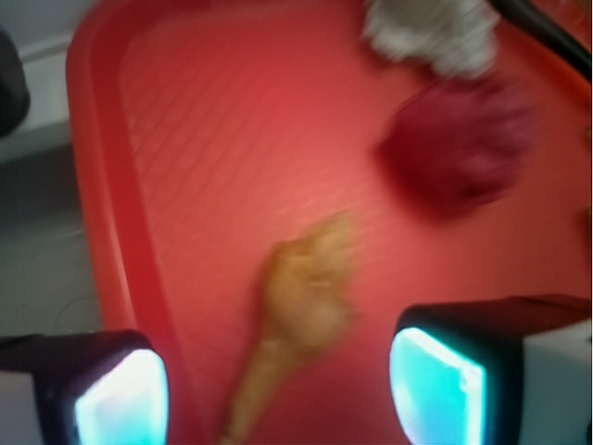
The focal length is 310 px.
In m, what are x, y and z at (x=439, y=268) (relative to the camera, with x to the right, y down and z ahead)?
(0.072, 0.019, 0.137)

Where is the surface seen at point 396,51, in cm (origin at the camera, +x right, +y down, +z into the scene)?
(6.0, -9.3, 15.6)

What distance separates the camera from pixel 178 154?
135 mm

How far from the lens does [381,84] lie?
156 millimetres

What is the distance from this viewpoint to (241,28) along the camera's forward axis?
0.504 ft

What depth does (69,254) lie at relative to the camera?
0.405 ft

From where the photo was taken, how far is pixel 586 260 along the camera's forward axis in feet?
0.49

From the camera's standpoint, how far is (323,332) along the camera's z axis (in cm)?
11.3

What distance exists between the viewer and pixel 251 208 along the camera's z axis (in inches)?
5.27

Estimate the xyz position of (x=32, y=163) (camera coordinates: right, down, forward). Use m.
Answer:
(-0.112, -0.028, 0.129)

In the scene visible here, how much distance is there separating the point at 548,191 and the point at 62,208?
241 mm

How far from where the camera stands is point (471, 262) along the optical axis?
140 millimetres

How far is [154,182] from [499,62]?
0.20m

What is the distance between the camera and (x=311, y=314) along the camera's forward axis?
11.4 centimetres

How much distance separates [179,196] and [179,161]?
1.6 cm

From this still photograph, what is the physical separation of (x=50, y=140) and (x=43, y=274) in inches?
2.40

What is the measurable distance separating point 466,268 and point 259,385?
106 mm

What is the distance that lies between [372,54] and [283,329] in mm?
147
